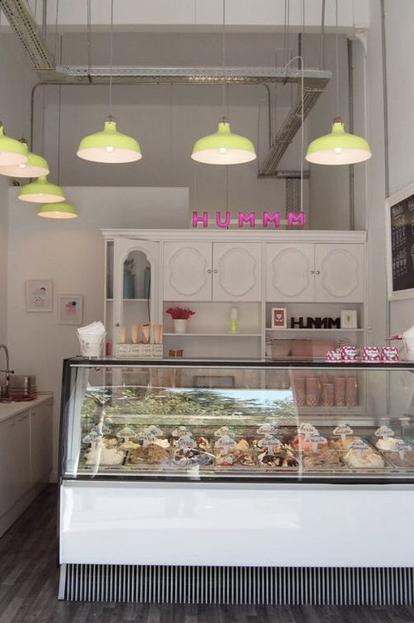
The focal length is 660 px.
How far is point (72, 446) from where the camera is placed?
3805mm

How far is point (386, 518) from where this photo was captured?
12.4 ft

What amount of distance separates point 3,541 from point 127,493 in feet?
5.74

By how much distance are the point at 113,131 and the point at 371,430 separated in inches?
95.2

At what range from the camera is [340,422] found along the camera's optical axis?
4.06m

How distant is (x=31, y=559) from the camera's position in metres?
4.51

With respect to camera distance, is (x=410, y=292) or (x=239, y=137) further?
(x=410, y=292)

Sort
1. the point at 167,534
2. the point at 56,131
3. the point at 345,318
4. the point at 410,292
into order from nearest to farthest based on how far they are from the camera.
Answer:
the point at 167,534, the point at 410,292, the point at 345,318, the point at 56,131

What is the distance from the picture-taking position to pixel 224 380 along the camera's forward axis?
393 cm

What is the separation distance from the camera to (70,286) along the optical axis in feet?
24.0

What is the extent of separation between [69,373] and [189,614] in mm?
1519

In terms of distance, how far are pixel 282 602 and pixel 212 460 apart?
0.90m

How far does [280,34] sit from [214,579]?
5.73 metres

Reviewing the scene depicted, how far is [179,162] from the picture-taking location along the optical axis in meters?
9.18

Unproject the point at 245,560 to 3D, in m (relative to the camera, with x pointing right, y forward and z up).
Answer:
(0.22, 3.74, -1.41)

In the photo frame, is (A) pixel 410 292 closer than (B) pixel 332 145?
No

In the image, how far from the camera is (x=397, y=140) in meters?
5.30

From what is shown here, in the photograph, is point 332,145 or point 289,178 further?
point 289,178

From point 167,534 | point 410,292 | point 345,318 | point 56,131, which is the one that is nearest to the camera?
point 167,534

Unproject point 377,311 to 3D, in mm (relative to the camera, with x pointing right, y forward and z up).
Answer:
(1531, 6012, 0)

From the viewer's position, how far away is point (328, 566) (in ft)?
12.4

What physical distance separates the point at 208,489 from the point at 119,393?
30.3 inches

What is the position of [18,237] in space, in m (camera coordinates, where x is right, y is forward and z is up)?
(-2.11, 7.27, 0.83)
